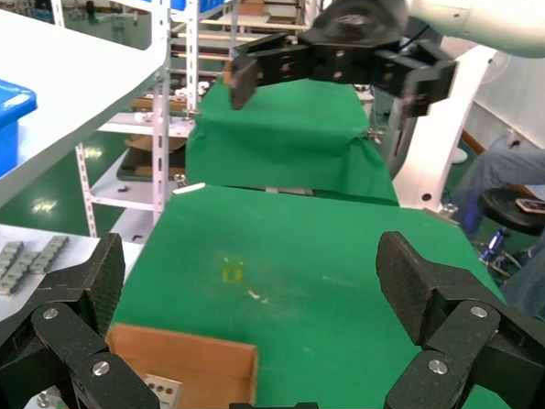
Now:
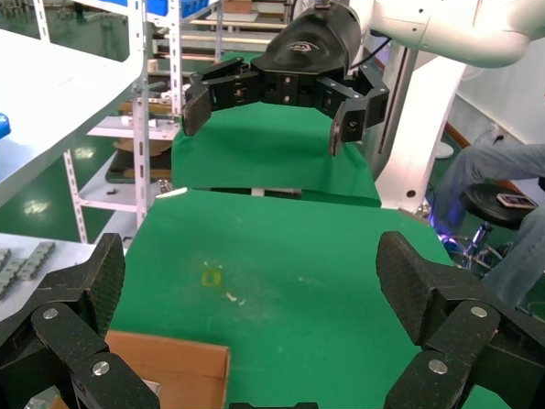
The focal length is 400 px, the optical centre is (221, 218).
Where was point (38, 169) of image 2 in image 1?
[58, 155]
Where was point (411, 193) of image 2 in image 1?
[427, 196]
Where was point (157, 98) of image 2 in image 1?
[171, 95]
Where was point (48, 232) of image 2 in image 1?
[59, 228]
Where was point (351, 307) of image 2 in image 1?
[379, 308]
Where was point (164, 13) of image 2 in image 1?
[182, 7]
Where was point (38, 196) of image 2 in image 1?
[47, 193]
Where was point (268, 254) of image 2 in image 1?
[291, 251]
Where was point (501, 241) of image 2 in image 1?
[518, 247]
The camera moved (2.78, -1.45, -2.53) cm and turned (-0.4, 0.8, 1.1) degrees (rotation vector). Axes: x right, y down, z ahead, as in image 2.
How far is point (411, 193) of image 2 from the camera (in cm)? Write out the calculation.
In image 1: (427, 196)
Lens distortion: small
Corrected for the turn = (427, 196) rotated by (0.4, -0.8, -1.1) degrees = (420, 189)
Shift in x = 420 − 411 = 9 px, too small to triangulate
Depth ≈ 189.1 cm
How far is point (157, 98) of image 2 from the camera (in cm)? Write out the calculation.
In image 1: (171, 95)
Lens distortion: small
Corrected for the turn = (171, 95) rotated by (0.4, -0.8, -1.1) degrees = (163, 93)
Shift in x = 163 − 157 = 6 px, too small to triangulate
Depth ≈ 151.6 cm
